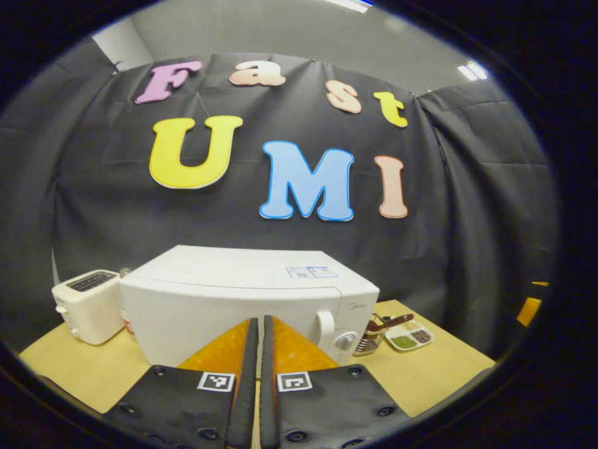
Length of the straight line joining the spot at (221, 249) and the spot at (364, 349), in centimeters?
Roughly 49.4cm in a straight line.
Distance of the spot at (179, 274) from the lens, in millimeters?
Somewhere near 277mm.
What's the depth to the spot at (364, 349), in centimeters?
Looks like 40.3cm.
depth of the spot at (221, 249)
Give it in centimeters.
Around 49.5cm.
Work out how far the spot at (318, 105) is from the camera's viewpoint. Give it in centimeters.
Depth: 74.9cm.
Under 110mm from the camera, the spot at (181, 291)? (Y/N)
N
